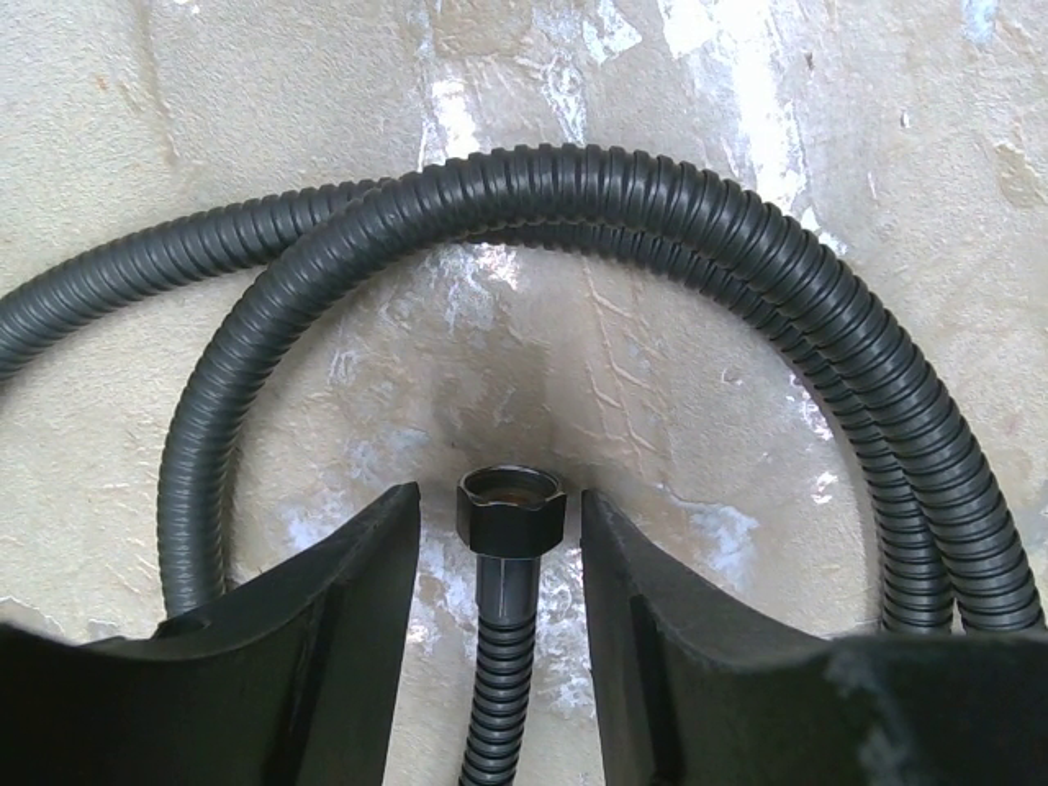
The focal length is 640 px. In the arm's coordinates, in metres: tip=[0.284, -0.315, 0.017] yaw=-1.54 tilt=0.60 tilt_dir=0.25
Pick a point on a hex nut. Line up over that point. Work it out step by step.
Hex nut: at (516, 513)
Going straight down, the gripper lands at: (499, 503)
Offset right in the image ≈ 0.006 m
Offset up in the image ≈ 0.006 m
Image right, in the arm's axes = (cos(yaw), sin(yaw)) = (cos(-1.54), sin(-1.54)) = (0.031, -1.000)
Image up, in the arm's axes = (-sin(yaw), cos(yaw)) = (1.000, 0.031)
Move = offset right × image right + offset up × image up = 0.006 × (0.031, -1.000) + 0.006 × (1.000, 0.031) = (0.006, -0.006) m
New position = tip + move = (0.284, -0.315) + (0.006, -0.006) = (0.290, -0.321) m
Length of the move = √(0.006² + (-0.006)²) = 0.008 m
Lined up already (within 0.02 m)? 0.008 < 0.02, so yes
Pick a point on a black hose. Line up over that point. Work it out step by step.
Black hose: at (655, 203)
Going straight down, the gripper lands at: (499, 503)
Offset right in the image ≈ 0.031 m
Offset up in the image ≈ 0.066 m
Image right, in the arm's axes = (cos(yaw), sin(yaw)) = (cos(-1.54), sin(-1.54)) = (0.031, -1.000)
Image up, in the arm's axes = (-sin(yaw), cos(yaw)) = (1.000, 0.031)
Move = offset right × image right + offset up × image up = 0.031 × (0.031, -1.000) + 0.066 × (1.000, 0.031) = (0.067, -0.029) m
New position = tip + move = (0.284, -0.315) + (0.067, -0.029) = (0.351, -0.344) m
Length of the move = √(0.067² + (-0.029)²) = 0.073 m
Lined up already (within 0.02 m)? 0.073 ≥ 0.02, so no
